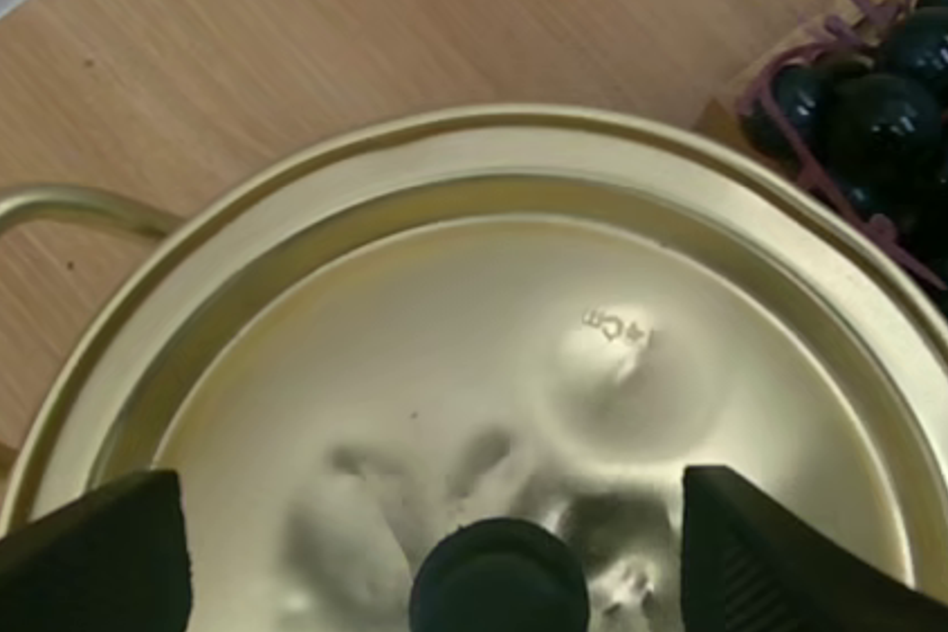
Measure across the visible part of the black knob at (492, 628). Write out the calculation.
True span ≈ 2.4 cm
Endpoints: (409, 628), (587, 628)
Span in pixels = 587 - 409 = 178 px
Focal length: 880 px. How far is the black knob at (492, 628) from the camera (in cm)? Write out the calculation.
Depth = focal length * true span / span in pixels = 880 * 2.4 / 178 = 11.9 cm
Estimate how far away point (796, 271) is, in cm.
15.2
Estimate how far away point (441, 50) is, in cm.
23.5
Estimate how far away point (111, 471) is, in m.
0.149
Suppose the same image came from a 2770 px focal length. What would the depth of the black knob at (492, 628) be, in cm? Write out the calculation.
Depth = focal length * true span / span in pixels = 2770 * 2.4 / 178 = 37.3 cm
